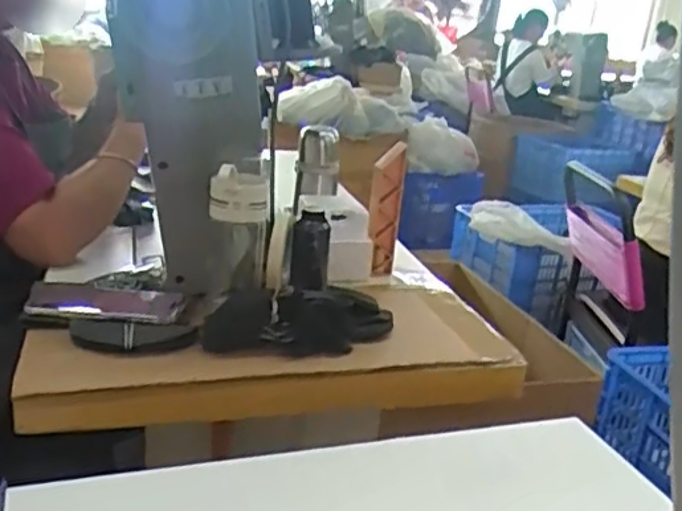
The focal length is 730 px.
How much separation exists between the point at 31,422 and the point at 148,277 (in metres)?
0.264

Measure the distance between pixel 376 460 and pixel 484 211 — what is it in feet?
4.487

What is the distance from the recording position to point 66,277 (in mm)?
923

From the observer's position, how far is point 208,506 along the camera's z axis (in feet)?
2.104

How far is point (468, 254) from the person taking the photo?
2.074 meters

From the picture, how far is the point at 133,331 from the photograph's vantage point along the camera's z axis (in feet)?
2.540

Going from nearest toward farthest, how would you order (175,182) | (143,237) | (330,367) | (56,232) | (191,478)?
(191,478), (330,367), (175,182), (56,232), (143,237)

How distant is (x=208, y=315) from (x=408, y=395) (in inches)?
9.24

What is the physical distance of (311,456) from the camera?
64.6 centimetres

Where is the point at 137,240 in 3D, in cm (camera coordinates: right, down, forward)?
(-30.7, -2.3, 112.4)

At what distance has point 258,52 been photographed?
2.756 feet

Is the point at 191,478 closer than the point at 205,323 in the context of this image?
Yes

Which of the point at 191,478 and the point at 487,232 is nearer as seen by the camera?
the point at 191,478

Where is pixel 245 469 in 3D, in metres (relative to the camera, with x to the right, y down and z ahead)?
(-0.081, 0.182, 0.631)

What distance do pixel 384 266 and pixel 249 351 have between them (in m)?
0.315

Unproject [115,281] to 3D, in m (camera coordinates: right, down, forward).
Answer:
(-0.270, 0.031, 0.898)

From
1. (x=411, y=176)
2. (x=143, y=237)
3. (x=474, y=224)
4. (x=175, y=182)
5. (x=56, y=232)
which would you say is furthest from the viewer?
(x=411, y=176)

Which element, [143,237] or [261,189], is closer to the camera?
[261,189]

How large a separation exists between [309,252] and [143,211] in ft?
1.319

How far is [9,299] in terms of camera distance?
96.9 cm

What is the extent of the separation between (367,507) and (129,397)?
0.247 m

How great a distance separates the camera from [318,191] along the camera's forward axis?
3.507ft

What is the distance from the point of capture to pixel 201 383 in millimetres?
720
